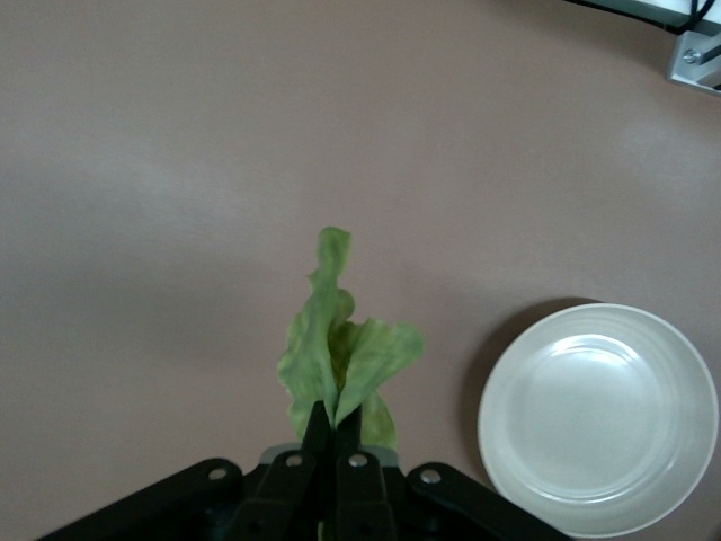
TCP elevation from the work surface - 21.4 cm
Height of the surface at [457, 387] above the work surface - 0.0 cm
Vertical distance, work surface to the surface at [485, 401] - 1.7 cm
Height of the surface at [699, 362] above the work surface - 1.5 cm
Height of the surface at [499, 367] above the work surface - 1.9 cm
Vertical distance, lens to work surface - 37.4 cm
